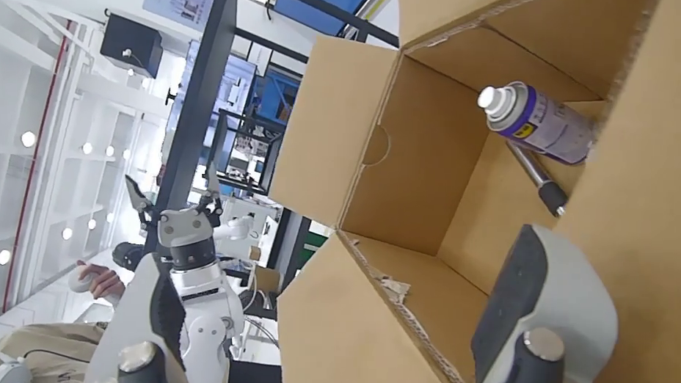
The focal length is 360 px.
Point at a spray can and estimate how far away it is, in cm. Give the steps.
Pixel: (522, 114)
Endpoints: (523, 144), (547, 97)
Apparent span = sqrt((547 - 523)**2 + (144 - 97)**2) = 53 px
Real span ~ 4.2 cm
Depth = focal length * real span / apparent span = 360 * 4.2 / 53 = 28.5 cm
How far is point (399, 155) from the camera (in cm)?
44.5
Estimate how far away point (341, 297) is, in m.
0.333
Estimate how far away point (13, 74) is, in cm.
410.2
